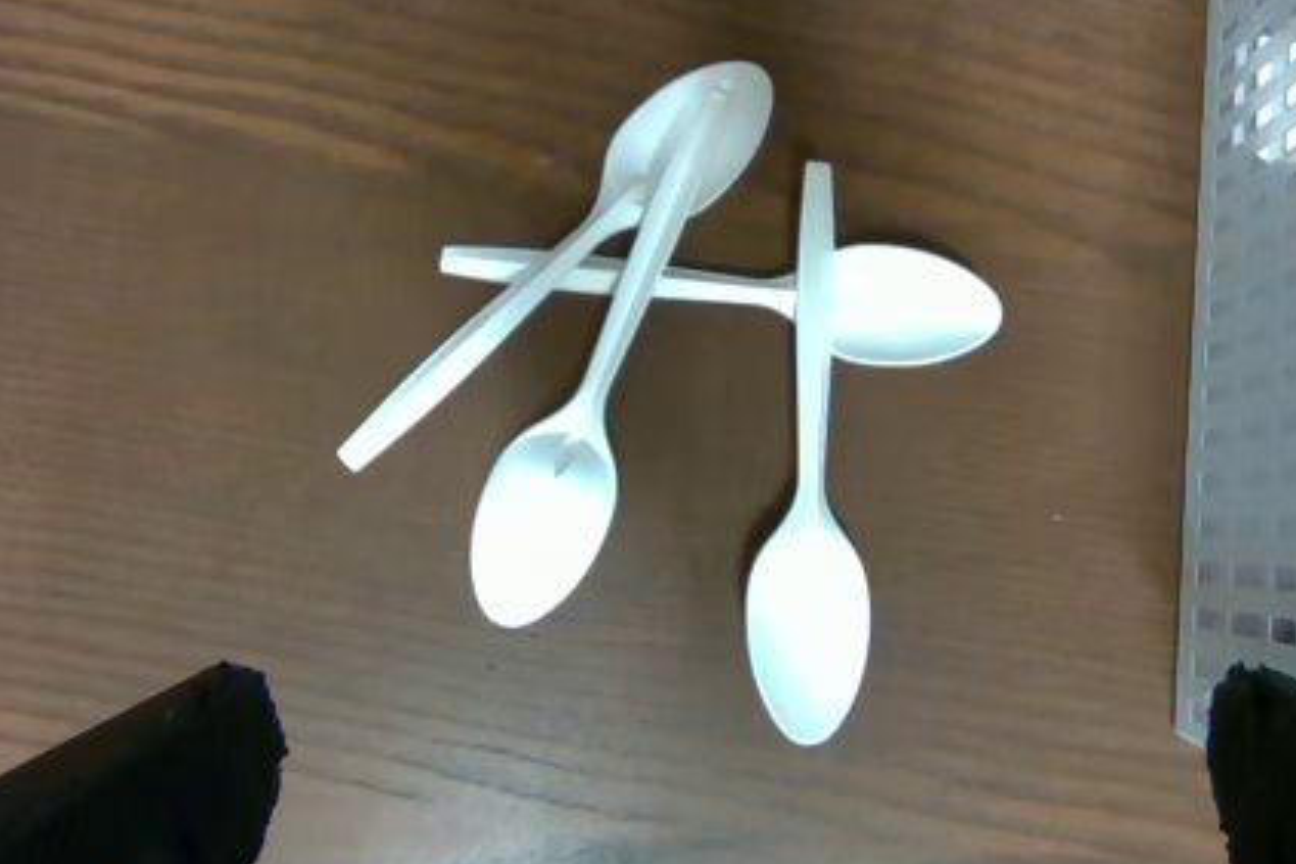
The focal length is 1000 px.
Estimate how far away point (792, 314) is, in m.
0.303
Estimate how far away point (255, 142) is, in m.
0.301
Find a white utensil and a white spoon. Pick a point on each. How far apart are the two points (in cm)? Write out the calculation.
White utensil: pixel (675, 117), depth ≈ 30.1 cm
White spoon: pixel (804, 583), depth ≈ 28.5 cm
Offset across the image ≈ 14.2 cm
Depth offset = 30.1 - 28.5 = 1.6 cm
Total distance = sqrt(offset across the image^2 + depth offset^2) = sqrt(14.2^2 + 1.6^2) = 14.3 cm
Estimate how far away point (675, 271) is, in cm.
30.4
